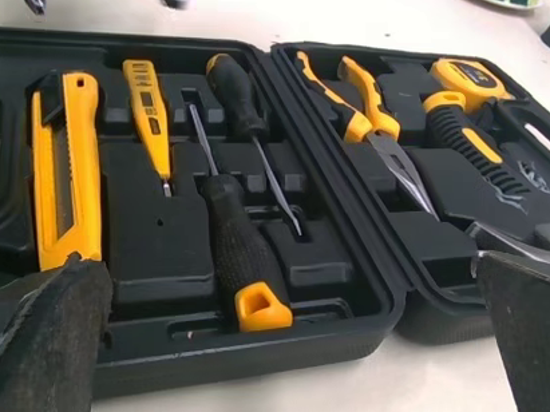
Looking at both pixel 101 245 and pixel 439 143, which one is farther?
pixel 439 143

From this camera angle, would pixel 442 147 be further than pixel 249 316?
Yes

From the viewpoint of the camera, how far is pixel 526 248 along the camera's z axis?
258 millimetres

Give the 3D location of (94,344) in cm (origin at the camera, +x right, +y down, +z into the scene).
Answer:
(-3.1, 2.4, 9.0)

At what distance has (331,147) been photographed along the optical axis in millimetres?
289

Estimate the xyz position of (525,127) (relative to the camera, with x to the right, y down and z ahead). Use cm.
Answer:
(16.4, -5.1, 35.2)

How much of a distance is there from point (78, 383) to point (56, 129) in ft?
0.621

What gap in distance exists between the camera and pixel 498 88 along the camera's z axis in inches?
15.33

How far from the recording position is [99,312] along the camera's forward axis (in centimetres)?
9.5

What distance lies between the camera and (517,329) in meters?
0.088

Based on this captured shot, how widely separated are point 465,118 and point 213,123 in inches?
6.41

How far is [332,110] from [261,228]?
0.114 meters

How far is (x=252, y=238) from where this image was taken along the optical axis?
0.733 ft

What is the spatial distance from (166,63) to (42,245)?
0.174 meters

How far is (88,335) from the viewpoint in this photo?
0.086 metres

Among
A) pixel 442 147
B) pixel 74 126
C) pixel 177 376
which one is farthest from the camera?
pixel 442 147

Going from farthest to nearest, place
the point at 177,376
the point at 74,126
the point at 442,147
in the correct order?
the point at 442,147
the point at 74,126
the point at 177,376

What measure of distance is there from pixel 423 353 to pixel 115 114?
7.51 inches

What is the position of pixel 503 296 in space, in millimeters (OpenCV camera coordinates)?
(40, 16, 92)

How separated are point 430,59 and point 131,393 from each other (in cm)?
34.0

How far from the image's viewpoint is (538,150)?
33.9cm

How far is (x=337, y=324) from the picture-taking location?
8.05 inches

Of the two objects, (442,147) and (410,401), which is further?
(442,147)
